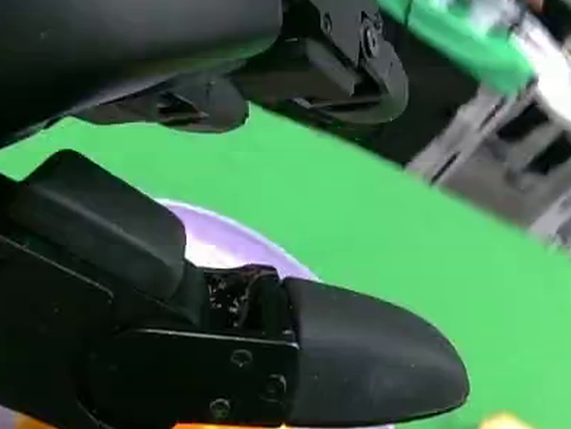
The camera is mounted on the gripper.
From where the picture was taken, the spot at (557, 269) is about 0.597 meters away.
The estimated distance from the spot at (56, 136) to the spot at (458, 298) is 0.315 meters.
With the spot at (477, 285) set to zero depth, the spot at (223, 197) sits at -0.089 meters.
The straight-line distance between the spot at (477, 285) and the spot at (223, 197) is 0.233 meters.
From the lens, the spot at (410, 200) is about 0.539 meters away.
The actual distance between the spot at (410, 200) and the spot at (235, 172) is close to 0.193 meters.
